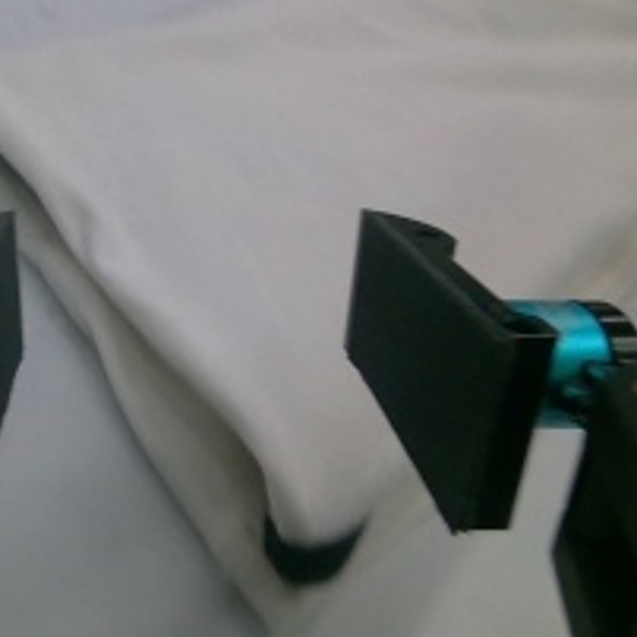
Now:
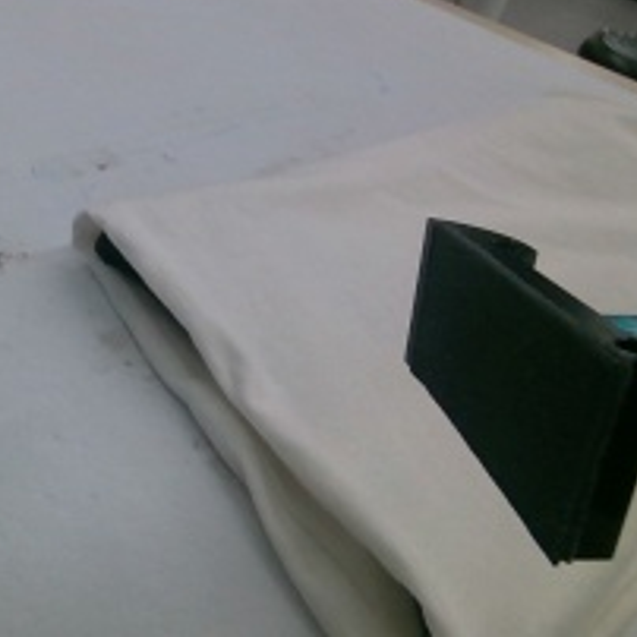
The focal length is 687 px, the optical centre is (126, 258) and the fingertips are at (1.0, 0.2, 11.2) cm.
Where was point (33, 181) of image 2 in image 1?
out of view
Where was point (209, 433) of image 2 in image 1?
[60, 296]
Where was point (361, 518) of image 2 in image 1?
[208, 375]
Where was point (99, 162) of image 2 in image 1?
out of view
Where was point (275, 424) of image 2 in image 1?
[126, 284]
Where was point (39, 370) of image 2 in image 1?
out of view
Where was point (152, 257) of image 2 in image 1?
[3, 117]
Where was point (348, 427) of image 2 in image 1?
[210, 282]
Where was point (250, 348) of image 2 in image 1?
[107, 207]
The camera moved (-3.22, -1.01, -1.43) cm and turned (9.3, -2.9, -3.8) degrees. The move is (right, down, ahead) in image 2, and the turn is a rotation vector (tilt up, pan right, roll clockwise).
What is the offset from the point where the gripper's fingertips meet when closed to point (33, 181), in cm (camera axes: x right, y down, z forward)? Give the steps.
Match in image 1: out of view, so can't triangulate
Estimated depth: about 27.2 cm
Right of the camera = (x - centre x) * depth / focal length = (33 - 126) * 27.2 / 687 = -3.7 cm
Down from the camera = (y - centre y) * depth / focal length = (181 - 258) * 27.2 / 687 = -3.0 cm
Offset = (right, down, depth) - fingertips = (-3.7, -3.0, 27.2) - (1.0, 0.2, 11.2) = (-4.7, -3.2, 16.0) cm
Between the fingers? no
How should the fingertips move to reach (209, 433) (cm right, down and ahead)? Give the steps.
Match in image 1: (60, 296)
Lens distortion: small
With the camera's turn undone = (60, 296) rotated by (-9.3, 2.9, 3.8) degrees = (88, 406)
Shift in x = 88 - 209 = -121 px
Pixels from centre = 88 - 126 = -38 px
Depth = (focal length * move right - pixels from centre * move ahead) / shift = (687 * (-3.22) - (-38) * (-1.43)) / (-121) = (-2212.14 - 54.34) / (-121) = -2266.48 / (-121) = 18.7 cm
Right of the camera = (x - centre x) * depth / focal length = (209 - 126) * 18.7 / 687 = 2.3 cm
Down from the camera = (y - centre y) * depth / focal length = (433 - 258) * 18.7 / 687 = 4.8 cm
Offset = (right, down, depth) - fingertips = (2.3, 4.8, 18.7) - (1.0, 0.2, 11.2) = (1.3, 4.6, 7.5) cm
Between the fingers? no
